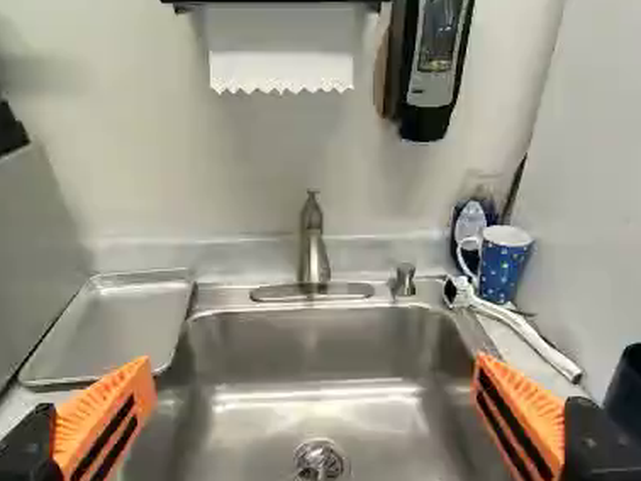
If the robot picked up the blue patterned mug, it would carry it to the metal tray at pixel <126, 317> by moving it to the left in the frame.
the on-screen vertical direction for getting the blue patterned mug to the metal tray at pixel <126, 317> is down
